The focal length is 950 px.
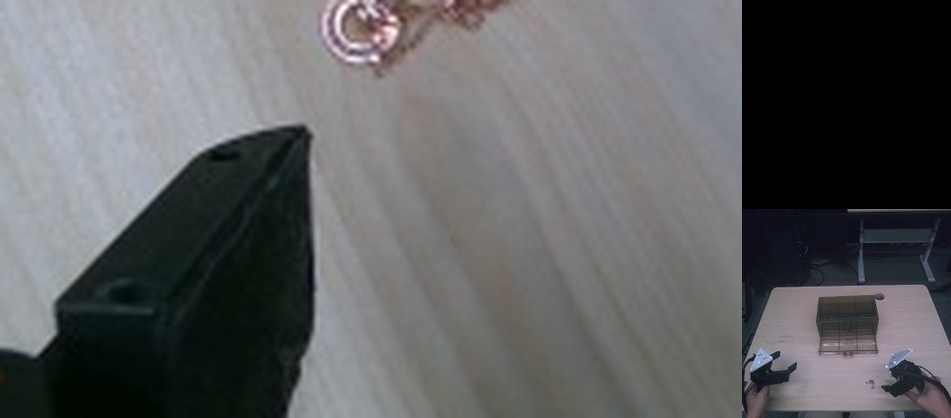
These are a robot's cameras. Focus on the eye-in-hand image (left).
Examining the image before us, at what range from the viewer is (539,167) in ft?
0.470

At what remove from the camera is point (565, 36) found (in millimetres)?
145

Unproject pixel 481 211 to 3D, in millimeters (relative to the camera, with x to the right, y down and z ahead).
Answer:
(17, 0, 144)

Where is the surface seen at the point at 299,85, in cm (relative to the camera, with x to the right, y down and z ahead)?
(-1.1, -2.0, 15.1)

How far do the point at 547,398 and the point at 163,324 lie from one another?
3.27 inches

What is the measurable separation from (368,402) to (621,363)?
0.123 ft

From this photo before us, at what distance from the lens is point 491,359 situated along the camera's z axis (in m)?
0.141

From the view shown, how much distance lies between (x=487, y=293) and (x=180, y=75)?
5.9 cm

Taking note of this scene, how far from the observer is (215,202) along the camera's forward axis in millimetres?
85

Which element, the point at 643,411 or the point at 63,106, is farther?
the point at 63,106

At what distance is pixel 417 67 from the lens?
148 mm

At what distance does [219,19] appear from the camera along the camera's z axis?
15.5cm

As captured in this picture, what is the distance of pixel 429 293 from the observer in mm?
144

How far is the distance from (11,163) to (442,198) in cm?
6.8

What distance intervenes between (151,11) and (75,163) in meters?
0.027

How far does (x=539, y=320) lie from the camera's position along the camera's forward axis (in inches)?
5.54

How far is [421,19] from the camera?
149 millimetres

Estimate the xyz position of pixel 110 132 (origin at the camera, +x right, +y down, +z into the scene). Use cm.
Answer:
(-4.0, -1.2, 15.6)
